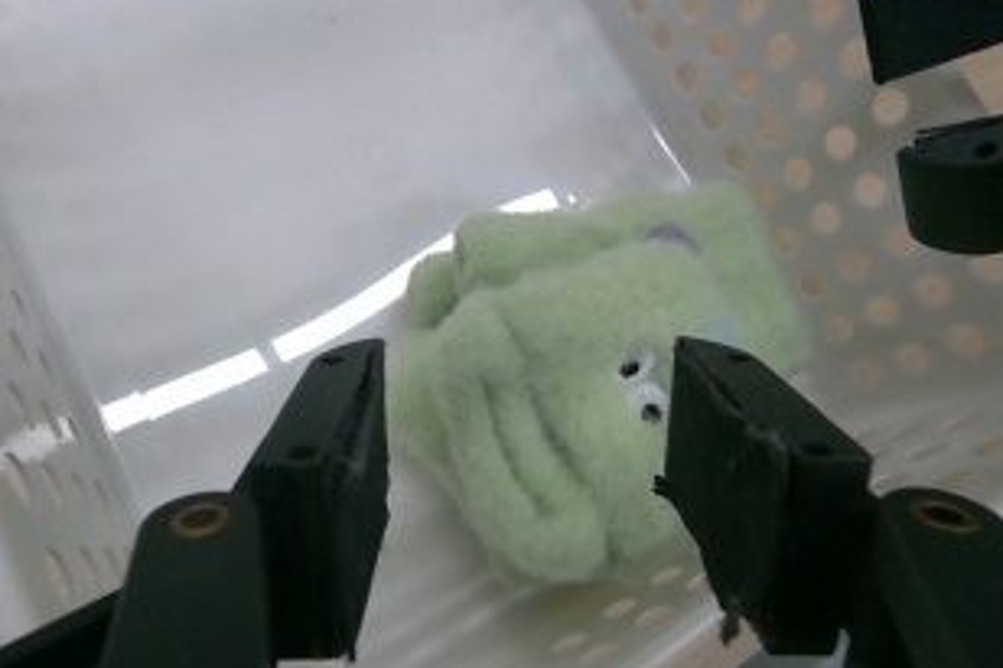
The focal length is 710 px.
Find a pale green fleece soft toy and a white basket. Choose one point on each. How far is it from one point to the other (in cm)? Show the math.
Pale green fleece soft toy: pixel (555, 307), depth ~ 14.3 cm
White basket: pixel (141, 151), depth ~ 19.0 cm
Gap in the image plane ~ 11.5 cm
Depth gap = 19.0 - 14.3 = 4.7 cm
Distance = sqrt(gap in the image plane**2 + depth gap**2) = sqrt(11.5**2 + 4.7**2) = 12.4 cm
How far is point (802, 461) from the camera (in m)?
0.069
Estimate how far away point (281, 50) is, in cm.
21.0
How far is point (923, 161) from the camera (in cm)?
11.7
